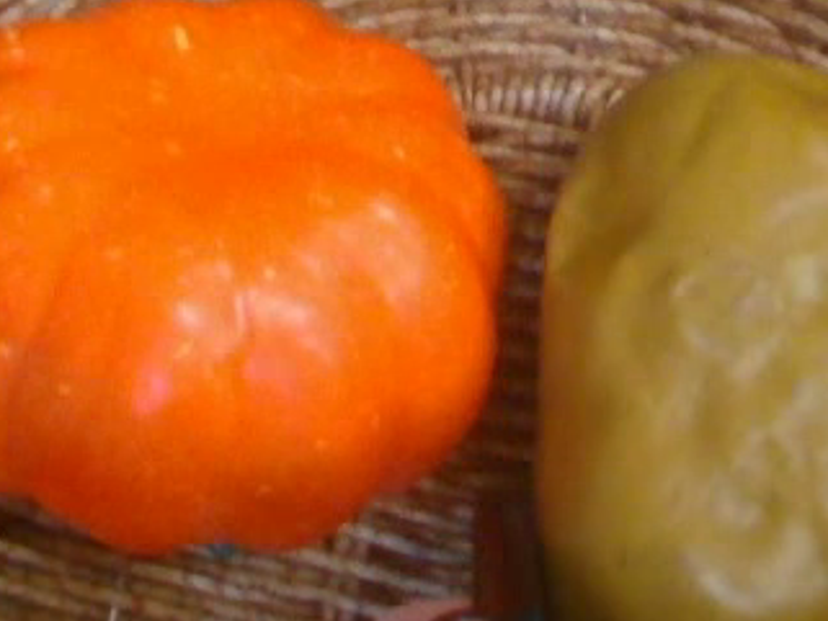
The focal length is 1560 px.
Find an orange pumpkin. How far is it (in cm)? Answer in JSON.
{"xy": [199, 233], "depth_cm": 17.8}
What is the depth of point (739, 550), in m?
0.16
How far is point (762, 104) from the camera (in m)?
0.18
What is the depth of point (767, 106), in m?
0.18
